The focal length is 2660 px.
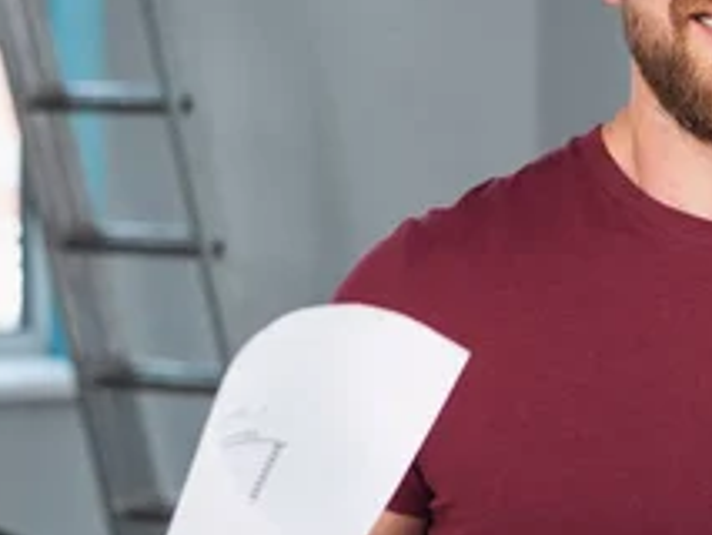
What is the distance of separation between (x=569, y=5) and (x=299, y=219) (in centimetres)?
63

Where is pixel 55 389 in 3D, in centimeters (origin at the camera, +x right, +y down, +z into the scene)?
(-52, 21, 472)

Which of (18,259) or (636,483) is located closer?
(636,483)

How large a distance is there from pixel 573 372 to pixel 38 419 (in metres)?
3.57

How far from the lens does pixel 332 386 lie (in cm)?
90

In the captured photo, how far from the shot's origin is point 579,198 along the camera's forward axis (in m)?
1.30

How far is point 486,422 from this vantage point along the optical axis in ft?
4.06

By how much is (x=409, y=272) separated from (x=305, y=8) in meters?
3.53

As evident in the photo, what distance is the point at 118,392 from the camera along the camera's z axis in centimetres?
410

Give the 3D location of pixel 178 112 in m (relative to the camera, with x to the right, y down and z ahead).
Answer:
(-0.26, -0.23, 4.00)

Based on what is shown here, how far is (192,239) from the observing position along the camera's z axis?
13.1 feet

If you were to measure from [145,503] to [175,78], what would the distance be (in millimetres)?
640

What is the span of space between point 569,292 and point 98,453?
2.83m

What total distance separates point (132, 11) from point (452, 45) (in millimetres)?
591

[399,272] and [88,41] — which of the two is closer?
[399,272]

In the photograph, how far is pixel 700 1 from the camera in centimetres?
118

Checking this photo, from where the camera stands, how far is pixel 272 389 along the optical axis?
89 cm

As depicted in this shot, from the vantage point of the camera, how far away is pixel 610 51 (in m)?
4.24

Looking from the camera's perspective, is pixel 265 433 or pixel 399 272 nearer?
pixel 265 433

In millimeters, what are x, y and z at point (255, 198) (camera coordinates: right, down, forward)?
(-178, -122, 4780)

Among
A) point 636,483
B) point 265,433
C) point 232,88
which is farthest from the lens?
point 232,88

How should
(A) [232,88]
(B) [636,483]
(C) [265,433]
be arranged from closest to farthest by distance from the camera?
(C) [265,433], (B) [636,483], (A) [232,88]

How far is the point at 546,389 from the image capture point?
1.24 m
